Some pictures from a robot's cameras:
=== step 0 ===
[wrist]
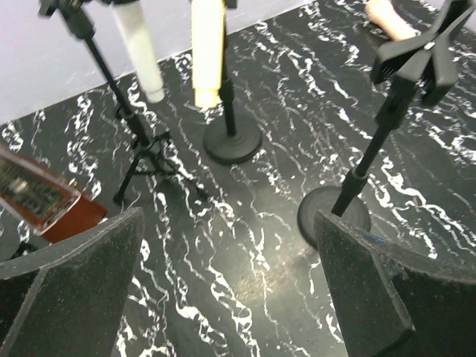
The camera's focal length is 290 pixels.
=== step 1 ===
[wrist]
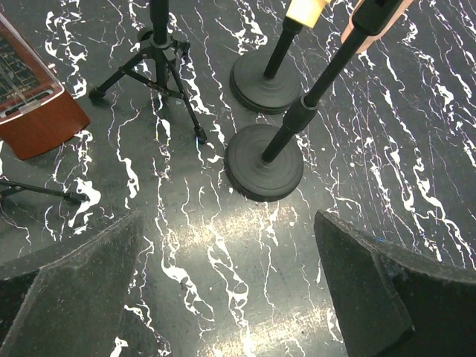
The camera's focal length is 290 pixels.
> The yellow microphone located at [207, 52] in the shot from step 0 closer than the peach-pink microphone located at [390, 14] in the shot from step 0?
Yes
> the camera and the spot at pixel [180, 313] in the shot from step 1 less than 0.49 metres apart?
Yes
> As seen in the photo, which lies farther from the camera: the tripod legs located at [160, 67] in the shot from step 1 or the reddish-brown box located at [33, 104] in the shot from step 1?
My answer is the tripod legs.
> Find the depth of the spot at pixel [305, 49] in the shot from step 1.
About 0.489 metres from the camera.
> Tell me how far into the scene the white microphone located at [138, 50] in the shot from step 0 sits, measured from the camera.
That's 0.363 metres.
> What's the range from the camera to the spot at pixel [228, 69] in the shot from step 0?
Roughly 0.641 metres.
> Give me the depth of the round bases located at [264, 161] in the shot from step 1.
Looks like 0.386 metres.
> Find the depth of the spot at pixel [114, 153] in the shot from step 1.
Maybe 0.367 metres.
